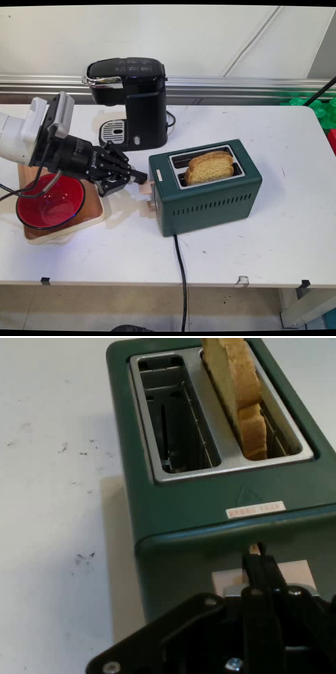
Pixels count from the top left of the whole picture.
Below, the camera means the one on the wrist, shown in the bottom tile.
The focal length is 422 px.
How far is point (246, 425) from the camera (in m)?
0.255
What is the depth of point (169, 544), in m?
0.212
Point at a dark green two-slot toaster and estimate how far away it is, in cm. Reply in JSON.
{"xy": [239, 513], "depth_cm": 21.8}
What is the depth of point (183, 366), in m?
0.324
